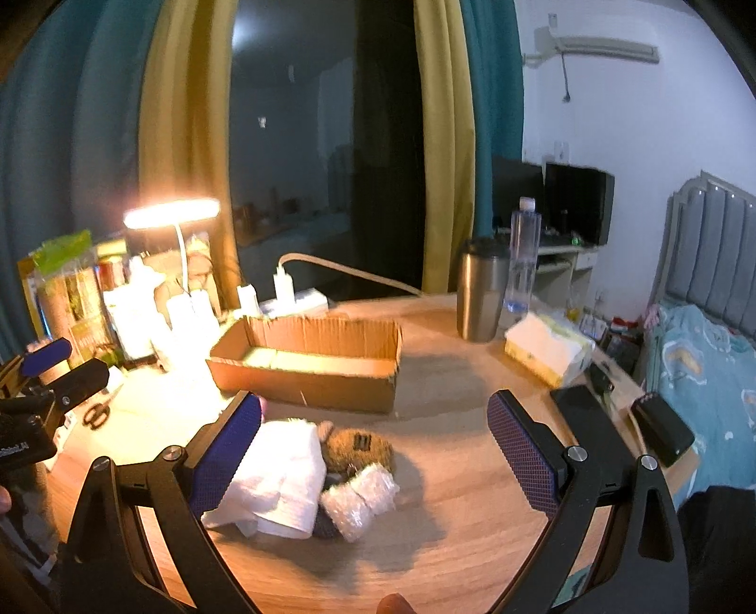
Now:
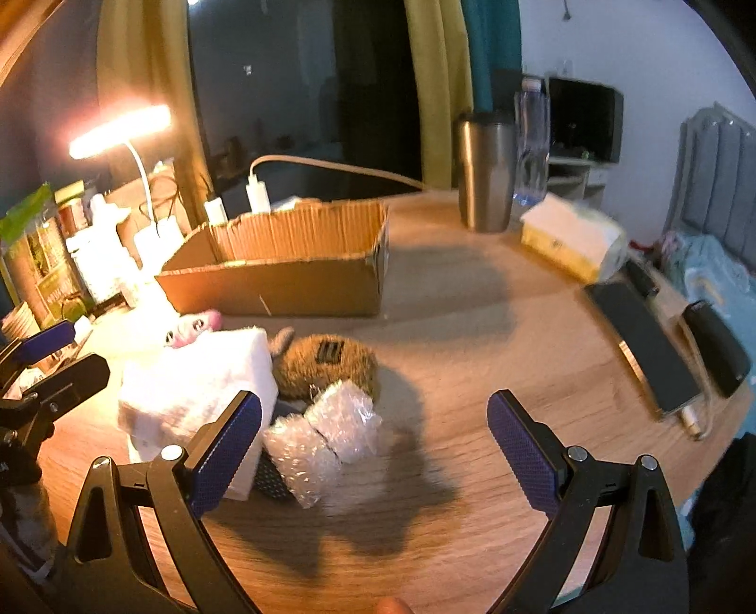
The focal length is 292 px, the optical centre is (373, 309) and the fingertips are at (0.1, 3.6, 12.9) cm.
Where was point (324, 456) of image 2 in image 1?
[363, 510]
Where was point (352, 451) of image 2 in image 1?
[381, 507]
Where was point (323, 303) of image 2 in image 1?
[351, 403]
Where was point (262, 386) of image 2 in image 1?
[318, 464]
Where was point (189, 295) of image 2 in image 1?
[234, 378]
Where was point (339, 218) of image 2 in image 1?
[361, 331]
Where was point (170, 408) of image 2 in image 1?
[248, 477]
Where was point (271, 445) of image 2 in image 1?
[328, 503]
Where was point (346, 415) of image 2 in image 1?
[378, 484]
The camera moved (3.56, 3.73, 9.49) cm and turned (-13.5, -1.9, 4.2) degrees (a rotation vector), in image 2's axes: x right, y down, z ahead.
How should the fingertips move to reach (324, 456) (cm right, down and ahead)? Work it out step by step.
In image 1: (363, 510)
Lens distortion: too large to triangulate
Depth by eye ≈ 13.9 cm
Right of the camera ≈ -2.6 cm
Down from the camera ≈ 7.8 cm
Offset = (right, down, depth) - fingertips = (-2.6, 7.8, 13.9) - (0.1, 3.6, 12.9) = (-2.7, 4.2, 1.0) cm
Between the fingers? no
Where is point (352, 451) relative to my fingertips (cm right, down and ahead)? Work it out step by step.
In image 1: (381, 507)
Lens distortion: too large to triangulate
Depth by eye ≈ 14.5 cm
Right of the camera ≈ -1.2 cm
Down from the camera ≈ 7.8 cm
Offset = (right, down, depth) - fingertips = (-1.2, 7.8, 14.5) - (0.1, 3.6, 12.9) = (-1.3, 4.2, 1.6) cm
Between the fingers? no
